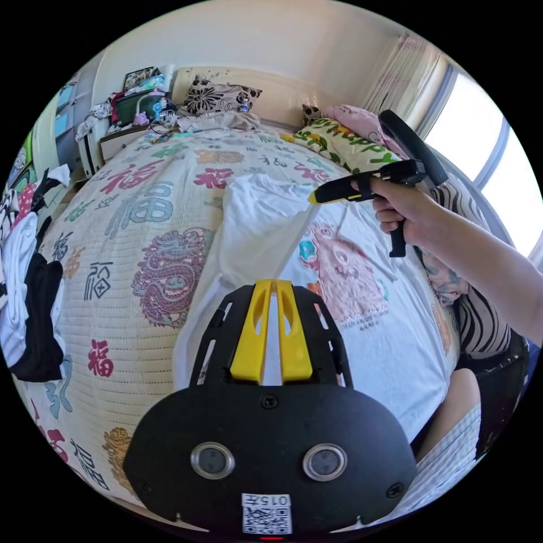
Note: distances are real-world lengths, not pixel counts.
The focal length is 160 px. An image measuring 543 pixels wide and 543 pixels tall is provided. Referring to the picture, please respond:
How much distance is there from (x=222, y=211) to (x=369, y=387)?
40.1 cm

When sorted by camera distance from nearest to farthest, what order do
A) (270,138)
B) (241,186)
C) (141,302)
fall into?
(141,302) < (241,186) < (270,138)

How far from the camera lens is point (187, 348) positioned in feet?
0.522

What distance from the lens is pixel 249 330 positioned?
0.080m

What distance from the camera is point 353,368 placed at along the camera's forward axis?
0.190 meters

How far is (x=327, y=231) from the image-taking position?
336mm

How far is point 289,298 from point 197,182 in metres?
0.387

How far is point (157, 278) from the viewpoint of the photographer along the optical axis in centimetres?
18.9

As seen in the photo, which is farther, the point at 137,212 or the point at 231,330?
the point at 137,212

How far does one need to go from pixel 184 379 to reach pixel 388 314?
35.0 centimetres

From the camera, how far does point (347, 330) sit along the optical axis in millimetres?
222

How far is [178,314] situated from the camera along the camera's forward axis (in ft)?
0.580

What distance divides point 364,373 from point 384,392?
62mm

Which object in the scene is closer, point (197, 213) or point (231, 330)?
point (231, 330)

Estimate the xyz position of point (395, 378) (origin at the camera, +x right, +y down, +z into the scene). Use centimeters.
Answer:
(21.2, 17.6, 19.2)

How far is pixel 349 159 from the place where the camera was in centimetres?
76.6

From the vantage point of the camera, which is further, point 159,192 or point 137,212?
point 159,192

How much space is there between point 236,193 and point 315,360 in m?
0.354

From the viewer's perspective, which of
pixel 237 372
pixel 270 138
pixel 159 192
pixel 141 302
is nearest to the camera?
pixel 237 372

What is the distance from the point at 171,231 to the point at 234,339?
0.251m

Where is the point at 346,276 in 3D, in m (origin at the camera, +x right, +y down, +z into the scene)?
(0.137, 0.000, 0.279)

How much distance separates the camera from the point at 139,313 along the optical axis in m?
0.160

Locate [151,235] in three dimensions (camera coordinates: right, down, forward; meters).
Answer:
(-0.206, -0.070, 0.217)
